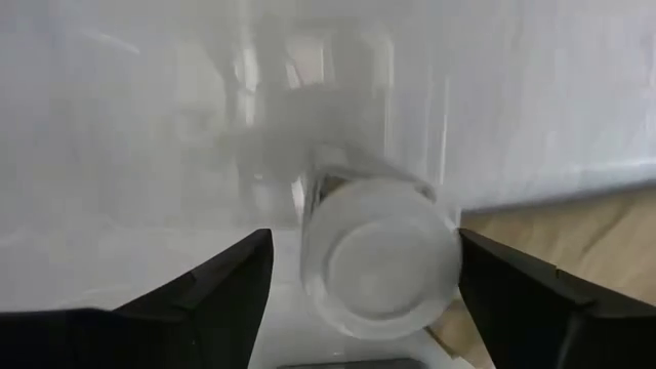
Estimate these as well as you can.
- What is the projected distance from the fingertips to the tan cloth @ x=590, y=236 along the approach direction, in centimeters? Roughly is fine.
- Roughly 7 cm ahead of the tips.
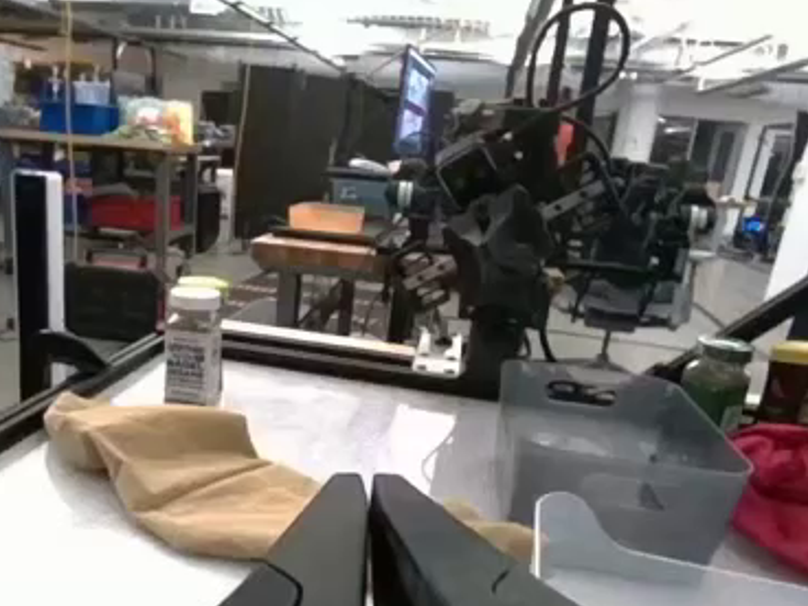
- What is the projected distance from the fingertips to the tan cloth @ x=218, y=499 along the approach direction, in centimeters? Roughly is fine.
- Roughly 33 cm ahead of the tips.
